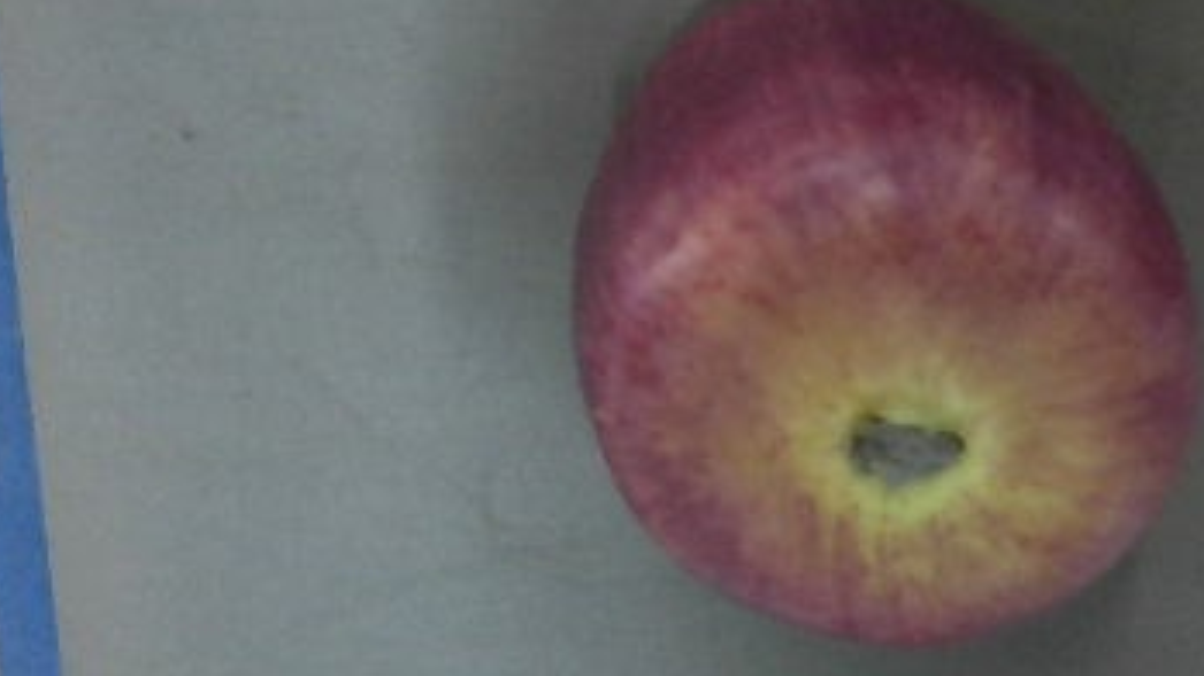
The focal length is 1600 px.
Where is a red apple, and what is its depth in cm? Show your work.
Pixel: (884, 308)
Edges: (597, 174), (1177, 464)
Span in the image = √((1177 - 597)² + (464 - 174)²) = 648 px
Actual span ≈ 7.4 cm
Depth = focal length · actual span / span in the image = 1600 · 7.4 / 648 = 18.3 cm
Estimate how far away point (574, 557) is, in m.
0.247
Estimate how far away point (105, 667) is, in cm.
25.2
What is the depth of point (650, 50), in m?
0.222
